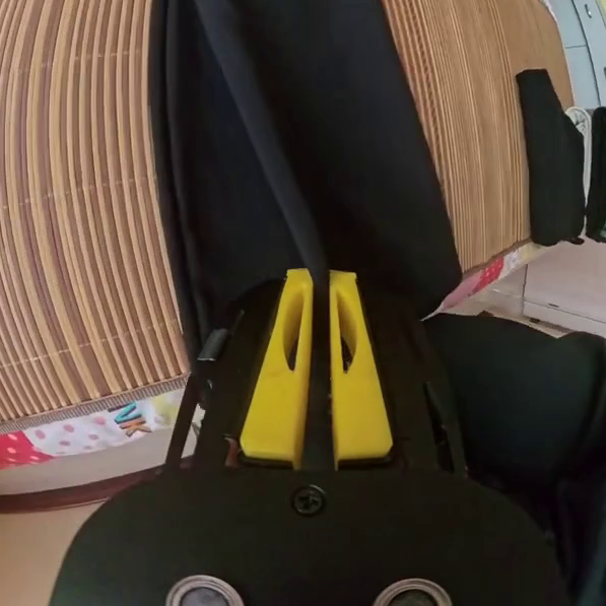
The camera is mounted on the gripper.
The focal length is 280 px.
In terms of distance to the camera, which is greater: pixel (156, 107) or pixel (113, 319)? pixel (113, 319)
Pixel (439, 157): more than 0.2 metres from the lens or not? Write 1 for yes and 0 for no. 1
Is the camera more than 0.08 metres away from pixel (166, 340)? Write 1 for yes and 0 for no. 1
I need the actual distance from pixel (113, 319) to pixel (166, 340), not the on-screen one. A rough figure will do. 0.04 metres
Pixel (152, 232) and pixel (454, 212): which of them is farther from the lens? pixel (454, 212)
What depth does the camera see pixel (116, 68) at? A rough figure will do. 0.12 metres
